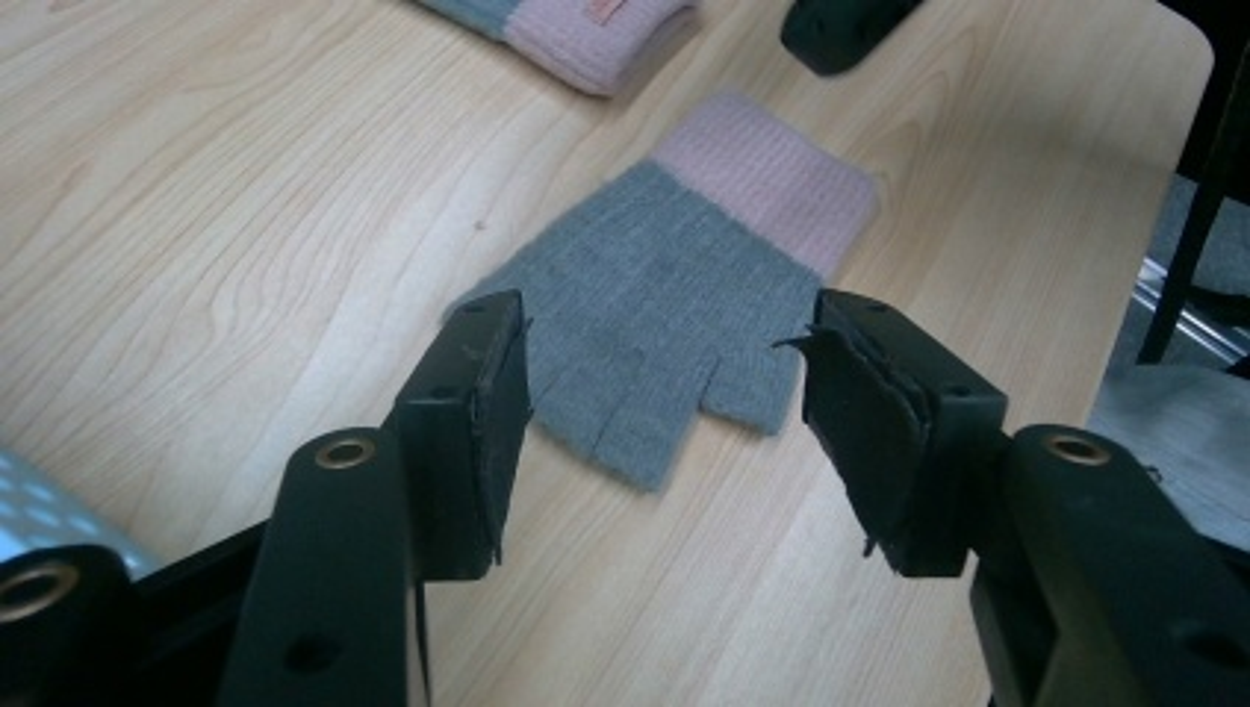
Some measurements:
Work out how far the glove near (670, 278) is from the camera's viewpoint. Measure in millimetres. 233 mm
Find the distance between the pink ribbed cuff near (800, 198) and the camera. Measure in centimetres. 25.7 cm
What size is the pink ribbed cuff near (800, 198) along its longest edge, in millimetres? 83 mm
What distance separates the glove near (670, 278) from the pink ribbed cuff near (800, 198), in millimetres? 69 mm
